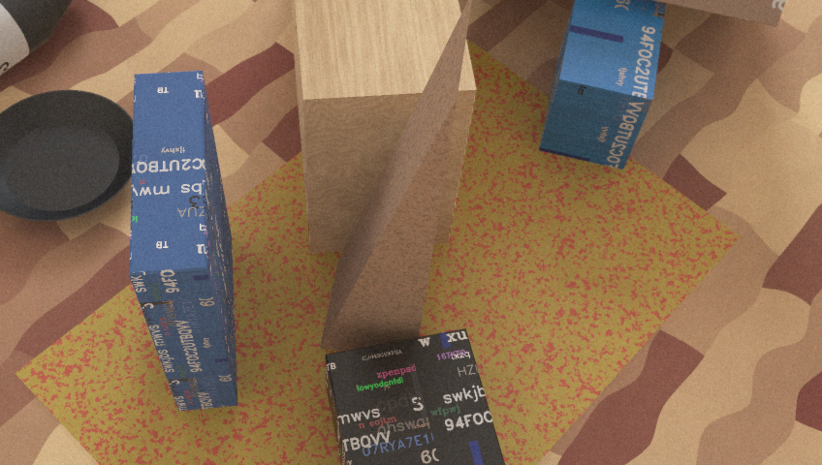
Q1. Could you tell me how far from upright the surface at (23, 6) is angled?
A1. 44 degrees

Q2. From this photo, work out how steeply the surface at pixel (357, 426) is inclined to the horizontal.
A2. 0 degrees

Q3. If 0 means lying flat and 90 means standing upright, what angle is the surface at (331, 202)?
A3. 90 degrees

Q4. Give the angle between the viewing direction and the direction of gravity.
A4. 32 degrees

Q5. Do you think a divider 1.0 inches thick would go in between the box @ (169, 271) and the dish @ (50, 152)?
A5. Yes

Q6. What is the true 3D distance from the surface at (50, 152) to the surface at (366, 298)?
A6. 8.5 inches

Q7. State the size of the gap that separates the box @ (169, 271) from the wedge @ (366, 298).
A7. 1.6 inches

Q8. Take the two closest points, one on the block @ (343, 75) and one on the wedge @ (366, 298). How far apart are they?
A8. 0.3 inches

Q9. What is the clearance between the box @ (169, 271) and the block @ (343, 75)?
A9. 1.6 inches

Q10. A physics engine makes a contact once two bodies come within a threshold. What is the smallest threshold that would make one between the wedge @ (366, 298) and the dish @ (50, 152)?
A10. 4.7 inches

